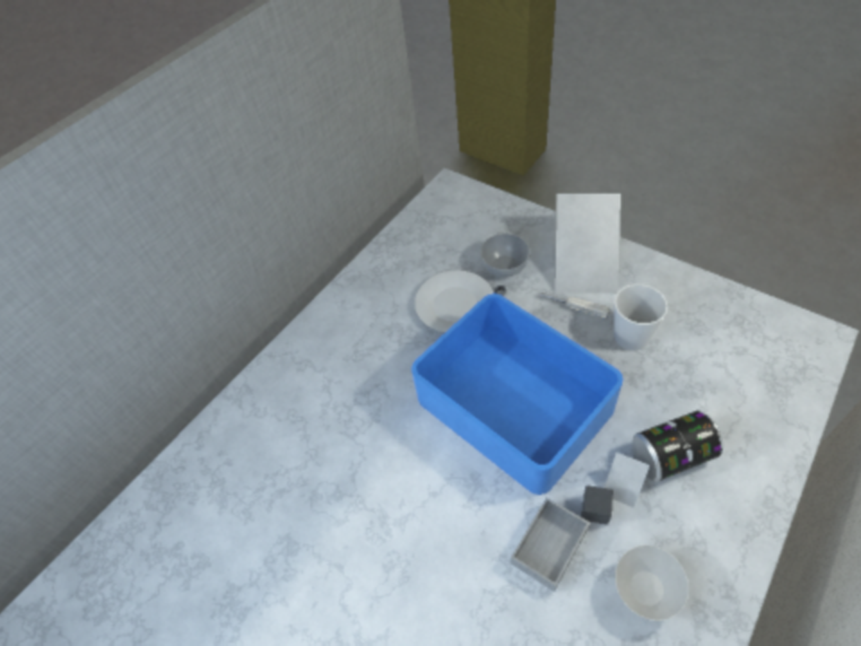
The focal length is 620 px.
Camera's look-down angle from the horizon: 53°
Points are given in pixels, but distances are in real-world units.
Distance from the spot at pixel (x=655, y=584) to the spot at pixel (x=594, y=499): 13.2 centimetres
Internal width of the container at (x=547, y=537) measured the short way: 6.3 centimetres
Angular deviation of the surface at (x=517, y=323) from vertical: 1°
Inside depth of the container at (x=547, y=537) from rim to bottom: 2.8 centimetres
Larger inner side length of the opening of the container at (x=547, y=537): 9.3 centimetres
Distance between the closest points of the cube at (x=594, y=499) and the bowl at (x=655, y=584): 4.9 centimetres
